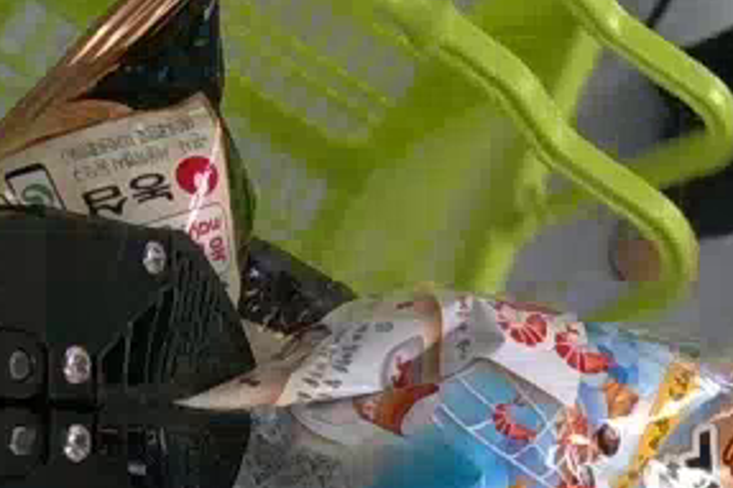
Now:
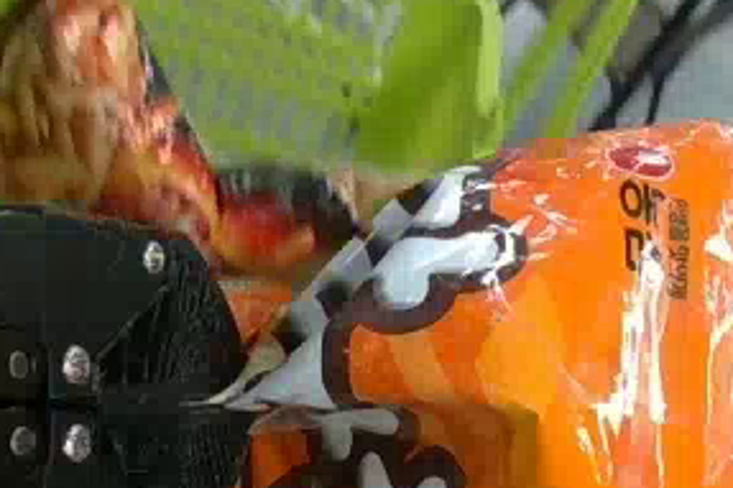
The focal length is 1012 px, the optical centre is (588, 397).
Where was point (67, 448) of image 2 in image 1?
on the gripper
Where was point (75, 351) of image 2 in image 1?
on the gripper
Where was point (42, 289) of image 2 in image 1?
on the gripper
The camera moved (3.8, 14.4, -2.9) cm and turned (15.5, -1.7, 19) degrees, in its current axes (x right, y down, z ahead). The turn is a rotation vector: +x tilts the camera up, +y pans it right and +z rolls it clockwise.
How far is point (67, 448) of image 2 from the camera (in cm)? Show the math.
Same point in image 1: it moves with the camera, so can't triangulate
Estimated depth ≈ 12.7 cm
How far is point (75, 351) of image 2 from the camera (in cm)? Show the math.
Same point in image 1: it moves with the camera, so can't triangulate
Estimated depth ≈ 12.8 cm
